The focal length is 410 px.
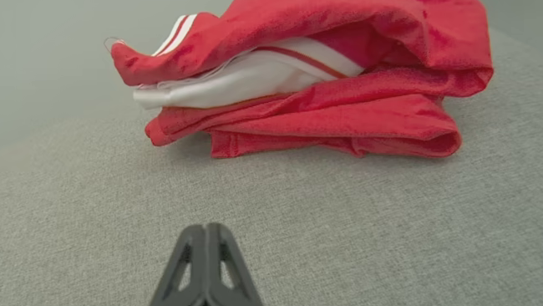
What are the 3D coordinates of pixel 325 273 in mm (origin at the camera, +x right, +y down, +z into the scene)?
(25, 57, 197)

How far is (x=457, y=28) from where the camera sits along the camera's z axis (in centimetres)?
24.5

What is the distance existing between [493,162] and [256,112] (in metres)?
0.13

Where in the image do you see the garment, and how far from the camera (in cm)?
[315,63], 24.8 cm

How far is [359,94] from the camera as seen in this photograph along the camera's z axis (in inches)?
9.75

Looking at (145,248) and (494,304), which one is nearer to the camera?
(494,304)

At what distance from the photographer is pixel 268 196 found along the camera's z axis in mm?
243

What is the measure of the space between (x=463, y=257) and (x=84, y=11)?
64.5 cm

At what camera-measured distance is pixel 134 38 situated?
680 millimetres

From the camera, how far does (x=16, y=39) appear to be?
634mm

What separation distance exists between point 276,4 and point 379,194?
11.3cm

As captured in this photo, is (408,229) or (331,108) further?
(331,108)

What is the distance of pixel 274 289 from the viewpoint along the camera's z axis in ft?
0.64

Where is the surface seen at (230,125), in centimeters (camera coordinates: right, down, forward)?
(-2.5, -1.7, 26.2)

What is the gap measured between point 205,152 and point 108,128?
0.432ft

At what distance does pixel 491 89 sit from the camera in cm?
28.4

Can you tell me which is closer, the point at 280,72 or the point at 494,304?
the point at 494,304

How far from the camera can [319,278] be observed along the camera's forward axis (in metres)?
0.20
